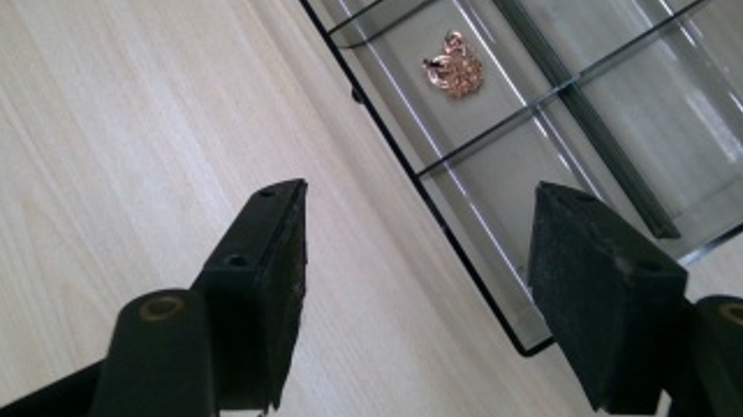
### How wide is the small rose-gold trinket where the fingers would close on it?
19 millimeters

